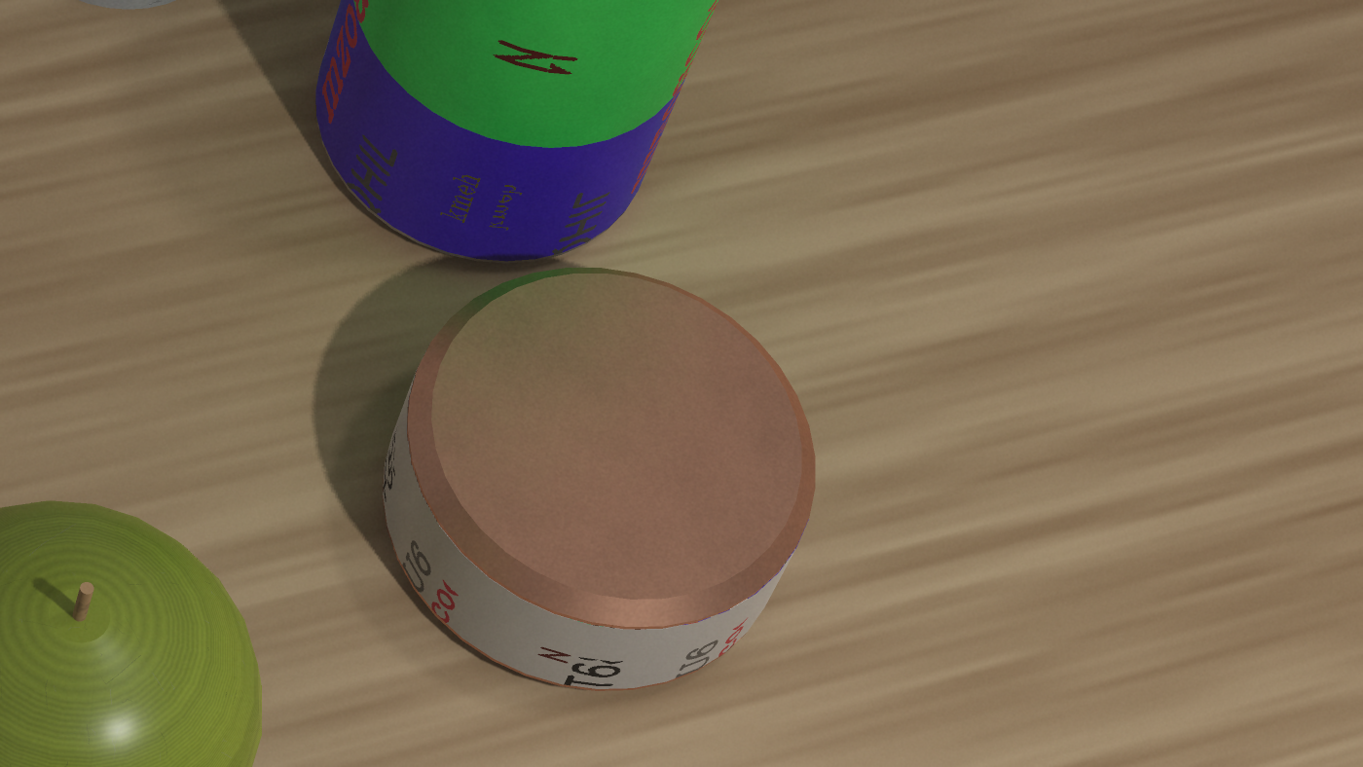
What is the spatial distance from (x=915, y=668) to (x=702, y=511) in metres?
0.07

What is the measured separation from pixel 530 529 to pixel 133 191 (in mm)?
127

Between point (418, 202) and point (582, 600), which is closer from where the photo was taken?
point (582, 600)

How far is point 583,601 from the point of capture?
89.3 cm

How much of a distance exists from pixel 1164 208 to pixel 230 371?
0.22 metres

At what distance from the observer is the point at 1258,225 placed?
103.0 centimetres

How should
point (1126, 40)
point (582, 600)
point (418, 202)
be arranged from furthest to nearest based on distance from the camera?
point (1126, 40) > point (418, 202) > point (582, 600)

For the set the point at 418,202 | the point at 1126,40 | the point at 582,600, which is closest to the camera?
the point at 582,600

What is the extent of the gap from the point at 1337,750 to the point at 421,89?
0.24 m

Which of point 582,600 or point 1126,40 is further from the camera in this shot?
point 1126,40

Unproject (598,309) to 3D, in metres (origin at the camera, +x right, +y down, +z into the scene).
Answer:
(-0.017, -0.015, 0.929)

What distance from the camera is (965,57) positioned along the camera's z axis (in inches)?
40.74

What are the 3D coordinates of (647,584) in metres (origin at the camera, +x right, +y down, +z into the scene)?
(-0.007, 0.040, 0.897)

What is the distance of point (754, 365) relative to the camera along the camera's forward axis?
93.2 centimetres

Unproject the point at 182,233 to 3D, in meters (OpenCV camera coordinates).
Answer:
(-0.105, -0.032, 0.957)

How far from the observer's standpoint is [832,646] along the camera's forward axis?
94.2cm

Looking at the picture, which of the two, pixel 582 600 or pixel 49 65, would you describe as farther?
pixel 49 65

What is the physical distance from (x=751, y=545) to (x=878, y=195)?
12.8cm

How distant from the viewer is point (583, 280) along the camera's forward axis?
93.2 cm

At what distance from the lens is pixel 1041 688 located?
94.9 centimetres

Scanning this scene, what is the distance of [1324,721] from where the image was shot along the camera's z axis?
0.96 meters

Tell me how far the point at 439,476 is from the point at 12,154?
12.8 cm

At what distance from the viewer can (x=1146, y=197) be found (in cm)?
102.6
